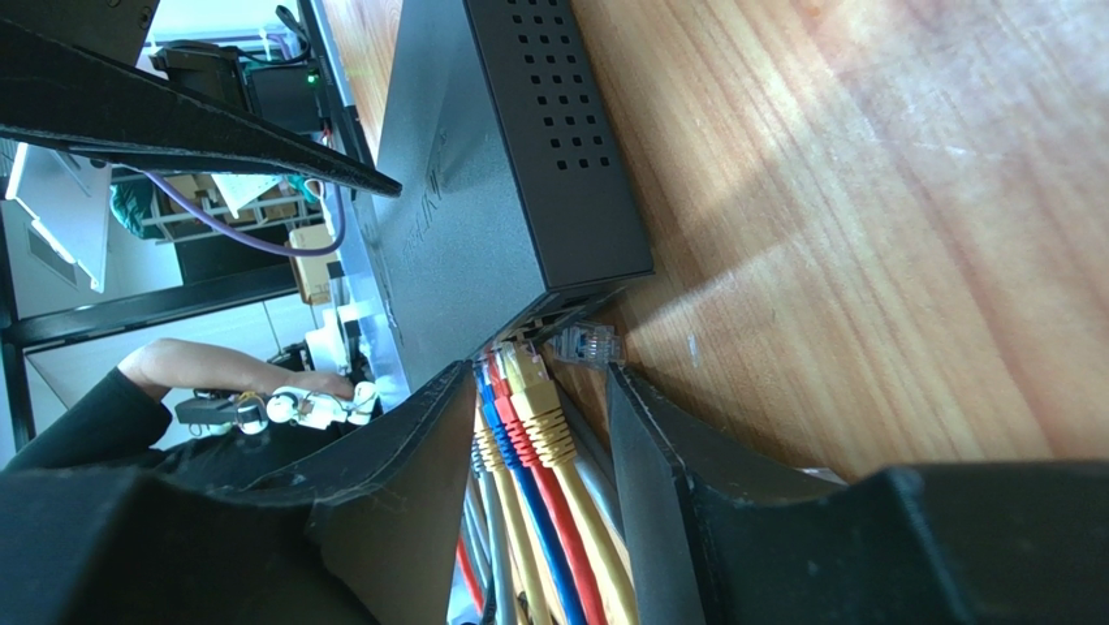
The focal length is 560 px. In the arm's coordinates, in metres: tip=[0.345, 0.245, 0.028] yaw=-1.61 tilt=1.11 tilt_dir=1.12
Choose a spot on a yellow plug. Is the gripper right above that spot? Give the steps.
Yellow plug: pixel (533, 378)
Going straight down, the gripper lands at: (583, 362)
Offset right in the picture ~ -0.010 m
Offset up in the picture ~ -0.007 m
Picture right, in the arm's axes = (cos(yaw), sin(yaw)) = (cos(-1.61), sin(-1.61)) = (-0.039, -0.999)
Picture up, in the arm's axes = (-sin(yaw), cos(yaw)) = (0.999, -0.039)
Move = offset right * picture right + offset up * picture up = -0.010 * (-0.039, -0.999) + (-0.007) * (0.999, -0.039) = (-0.007, 0.010) m
New position = tip + move = (0.345, 0.245) + (-0.007, 0.010) = (0.338, 0.255) m
Distance to move = sqrt((-0.007)**2 + 0.010**2) = 0.012 m
Lined up (within 0.02 m)? 0.012 < 0.02, so yes
